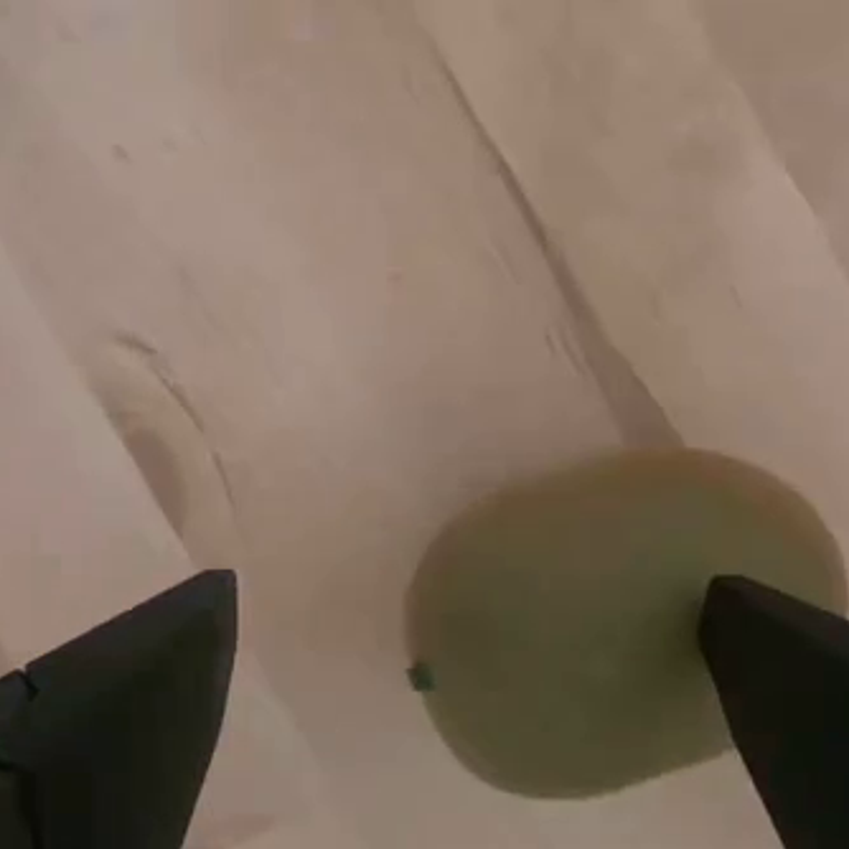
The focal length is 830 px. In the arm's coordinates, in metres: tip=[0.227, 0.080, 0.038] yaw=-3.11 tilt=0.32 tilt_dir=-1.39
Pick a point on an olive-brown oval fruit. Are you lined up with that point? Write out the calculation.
Olive-brown oval fruit: at (613, 631)
Where the gripper would land: (482, 562)
Offset right in the image ≈ 0.021 m
Offset up in the image ≈ -0.009 m
Image right, in the arm's axes = (cos(yaw), sin(yaw)) = (cos(-3.11), sin(-3.11)) = (-1.000, -0.032)
Image up, in the arm's axes = (-sin(yaw), cos(yaw)) = (0.032, -1.000)
Move = offset right × image right + offset up × image up = 0.021 × (-1.000, -0.032) + (-0.009) × (0.032, -1.000) = (-0.021, 0.008) m
Goal = tip + move = (0.227, 0.080) + (-0.021, 0.008) = (0.206, 0.088) m
Length of the move = √((-0.021)² + 0.008²) = 0.022 m
Lined up (within 0.02 m)? 0.022 ≥ 0.02, so no
